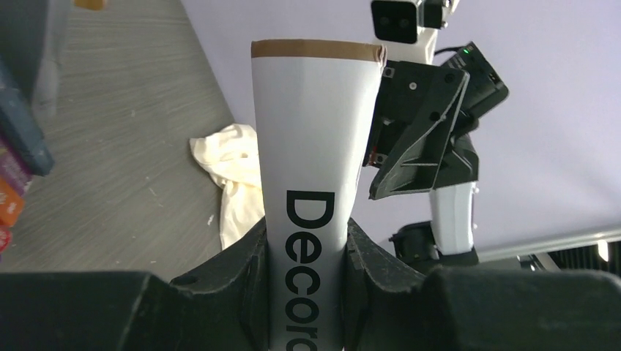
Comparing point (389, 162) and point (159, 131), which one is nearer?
point (389, 162)

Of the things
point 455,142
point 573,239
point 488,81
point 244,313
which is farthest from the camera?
point 573,239

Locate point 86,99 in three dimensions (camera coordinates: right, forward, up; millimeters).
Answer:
(-324, 453, 114)

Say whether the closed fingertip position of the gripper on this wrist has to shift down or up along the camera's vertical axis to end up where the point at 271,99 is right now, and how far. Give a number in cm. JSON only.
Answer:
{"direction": "up", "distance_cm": 3.9}

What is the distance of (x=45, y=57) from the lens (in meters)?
0.236

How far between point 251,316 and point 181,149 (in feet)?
1.978

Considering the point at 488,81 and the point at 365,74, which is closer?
the point at 365,74

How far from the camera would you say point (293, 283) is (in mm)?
105

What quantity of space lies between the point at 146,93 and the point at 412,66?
19.38 inches

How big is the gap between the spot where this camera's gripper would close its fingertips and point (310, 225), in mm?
51

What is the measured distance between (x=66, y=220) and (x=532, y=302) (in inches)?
18.89

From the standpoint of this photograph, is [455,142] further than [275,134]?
Yes

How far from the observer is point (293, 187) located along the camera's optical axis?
9.4cm

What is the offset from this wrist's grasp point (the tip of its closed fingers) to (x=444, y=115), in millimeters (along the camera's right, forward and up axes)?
(104, 90, 65)

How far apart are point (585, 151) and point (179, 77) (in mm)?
944

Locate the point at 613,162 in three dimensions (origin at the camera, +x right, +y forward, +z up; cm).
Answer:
(71.6, 74.0, 3.5)

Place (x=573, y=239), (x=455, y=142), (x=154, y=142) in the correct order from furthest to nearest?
(x=573, y=239)
(x=154, y=142)
(x=455, y=142)

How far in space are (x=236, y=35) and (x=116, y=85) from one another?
365mm

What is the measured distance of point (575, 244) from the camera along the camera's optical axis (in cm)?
82.0

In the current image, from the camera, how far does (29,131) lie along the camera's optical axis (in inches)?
8.84

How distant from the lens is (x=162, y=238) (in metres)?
0.517

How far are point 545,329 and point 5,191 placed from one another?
1.003ft

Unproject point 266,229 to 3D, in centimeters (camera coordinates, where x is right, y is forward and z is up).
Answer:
(-1.5, 11.1, -1.8)

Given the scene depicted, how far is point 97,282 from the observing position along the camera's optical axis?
0.033 metres

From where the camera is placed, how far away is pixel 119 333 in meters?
0.030

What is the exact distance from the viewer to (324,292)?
106 millimetres

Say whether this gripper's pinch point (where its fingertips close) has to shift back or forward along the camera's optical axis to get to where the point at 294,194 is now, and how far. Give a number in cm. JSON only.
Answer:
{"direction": "back", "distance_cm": 5.5}
